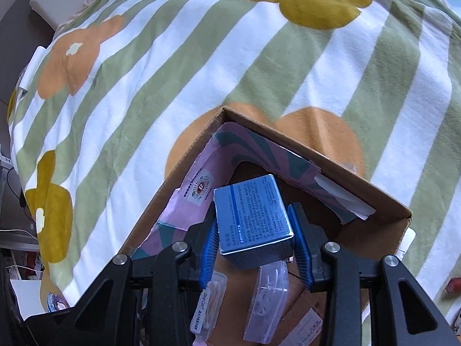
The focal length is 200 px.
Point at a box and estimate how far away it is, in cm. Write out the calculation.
Location: (256, 234)
Edges: (218, 232), (286, 214)
Size in pixels = sqrt((286 - 218)^2 + (232 - 214)^2) = 70 px
Physical size ≈ 3.3 cm
Distance = focal length * physical size / size in pixels = 200 * 3.3 / 70 = 9.4 cm
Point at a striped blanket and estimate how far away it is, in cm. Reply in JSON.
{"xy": [339, 51], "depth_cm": 24.3}
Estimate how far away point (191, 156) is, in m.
0.143
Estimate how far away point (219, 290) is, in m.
0.172
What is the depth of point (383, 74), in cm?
22.4
